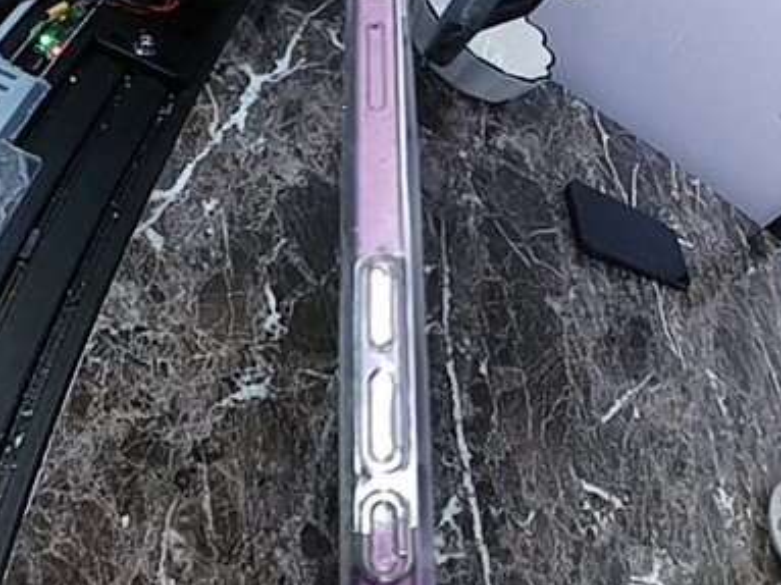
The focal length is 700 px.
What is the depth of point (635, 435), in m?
0.462
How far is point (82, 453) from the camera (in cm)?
27.2
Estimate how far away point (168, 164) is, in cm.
37.5
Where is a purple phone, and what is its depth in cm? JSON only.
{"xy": [388, 535], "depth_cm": 7.3}
